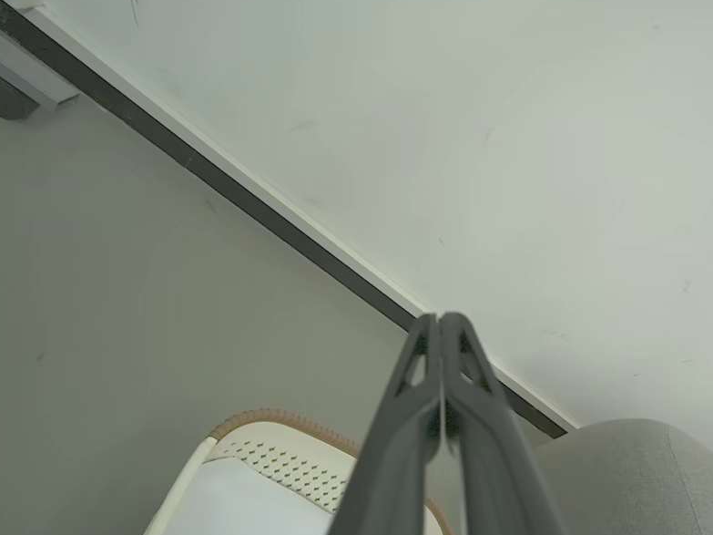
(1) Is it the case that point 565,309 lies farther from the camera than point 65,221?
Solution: Yes
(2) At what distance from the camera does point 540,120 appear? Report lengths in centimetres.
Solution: Approximately 58.4 centimetres
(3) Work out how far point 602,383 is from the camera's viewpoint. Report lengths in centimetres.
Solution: Approximately 81.6 centimetres
